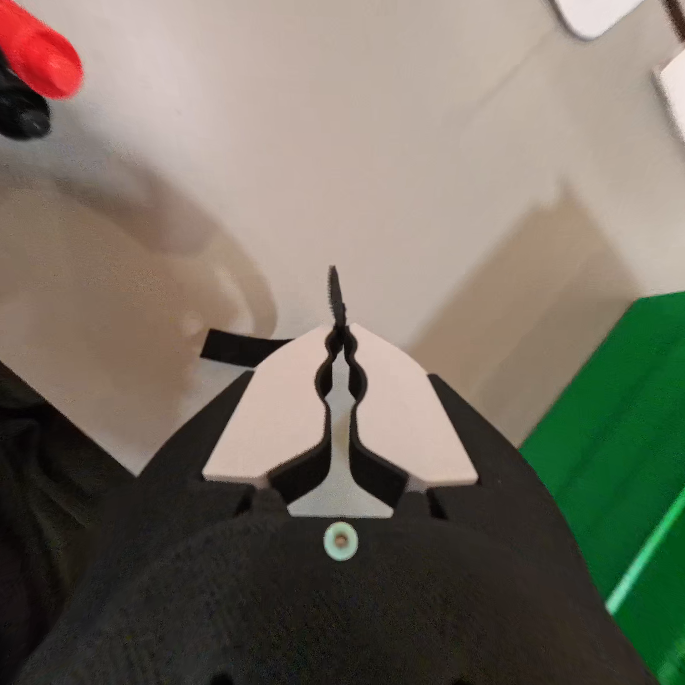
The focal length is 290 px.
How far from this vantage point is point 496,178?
0.23 meters

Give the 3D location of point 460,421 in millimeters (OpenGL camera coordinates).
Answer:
(33, -22, -80)

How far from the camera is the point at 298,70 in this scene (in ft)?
0.63

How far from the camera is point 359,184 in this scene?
0.20 m

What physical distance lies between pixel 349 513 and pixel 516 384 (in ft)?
0.56

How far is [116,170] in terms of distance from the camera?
169 millimetres

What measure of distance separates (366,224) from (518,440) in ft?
0.72

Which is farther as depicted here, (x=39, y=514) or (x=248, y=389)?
(x=39, y=514)

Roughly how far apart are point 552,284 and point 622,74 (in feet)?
0.65

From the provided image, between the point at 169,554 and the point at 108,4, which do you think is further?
the point at 108,4

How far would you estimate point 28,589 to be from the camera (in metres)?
0.21

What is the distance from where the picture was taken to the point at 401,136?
210 millimetres

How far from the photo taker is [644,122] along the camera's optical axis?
10.35 inches

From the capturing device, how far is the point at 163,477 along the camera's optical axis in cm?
6.4

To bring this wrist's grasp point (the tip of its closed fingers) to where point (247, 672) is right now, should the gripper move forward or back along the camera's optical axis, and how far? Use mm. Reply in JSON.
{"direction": "back", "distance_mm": 108}

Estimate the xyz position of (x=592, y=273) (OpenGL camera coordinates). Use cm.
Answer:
(22.3, 6.2, -25.7)

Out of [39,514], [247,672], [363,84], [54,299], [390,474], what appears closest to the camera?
[247,672]

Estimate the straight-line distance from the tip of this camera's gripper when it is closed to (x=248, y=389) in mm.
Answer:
67

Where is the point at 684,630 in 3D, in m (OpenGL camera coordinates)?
(0.276, -0.233, -0.232)

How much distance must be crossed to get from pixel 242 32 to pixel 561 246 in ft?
0.93

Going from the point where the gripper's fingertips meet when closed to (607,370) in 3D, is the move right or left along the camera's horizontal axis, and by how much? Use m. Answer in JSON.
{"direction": "right", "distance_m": 0.218}

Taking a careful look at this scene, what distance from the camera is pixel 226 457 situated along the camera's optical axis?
6.8cm

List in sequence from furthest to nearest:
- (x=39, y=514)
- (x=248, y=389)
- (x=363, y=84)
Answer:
(x=39, y=514) > (x=363, y=84) > (x=248, y=389)

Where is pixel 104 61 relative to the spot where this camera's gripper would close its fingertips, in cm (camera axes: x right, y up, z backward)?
(-13.7, 15.5, -2.0)

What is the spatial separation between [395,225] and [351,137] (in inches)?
2.63

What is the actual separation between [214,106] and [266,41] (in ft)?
0.18

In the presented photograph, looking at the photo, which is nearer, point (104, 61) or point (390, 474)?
point (390, 474)
